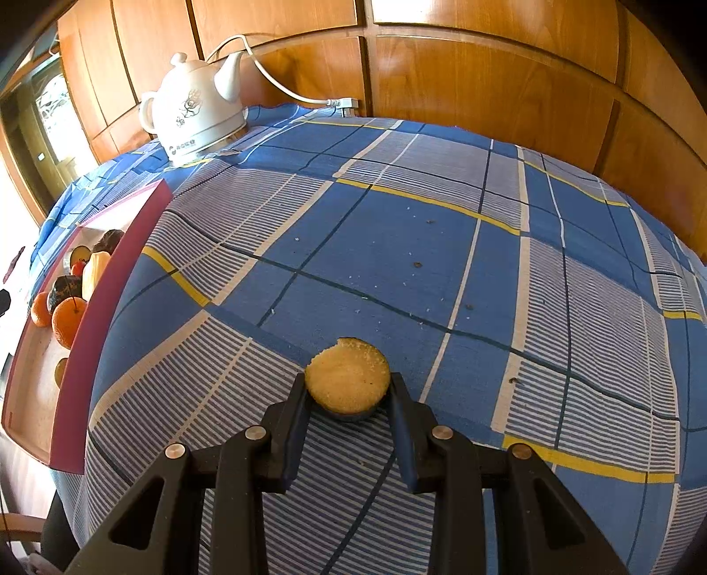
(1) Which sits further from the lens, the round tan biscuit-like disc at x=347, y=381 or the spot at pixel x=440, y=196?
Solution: spot at pixel x=440, y=196
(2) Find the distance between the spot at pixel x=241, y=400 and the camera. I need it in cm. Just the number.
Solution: 12.2
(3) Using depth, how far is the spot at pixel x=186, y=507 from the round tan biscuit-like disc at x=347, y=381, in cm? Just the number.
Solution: 7.6
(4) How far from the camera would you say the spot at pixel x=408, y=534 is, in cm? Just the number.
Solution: 8.1
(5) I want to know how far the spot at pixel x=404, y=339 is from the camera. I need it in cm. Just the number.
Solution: 13.7
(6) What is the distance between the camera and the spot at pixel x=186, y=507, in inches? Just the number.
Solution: 1.9
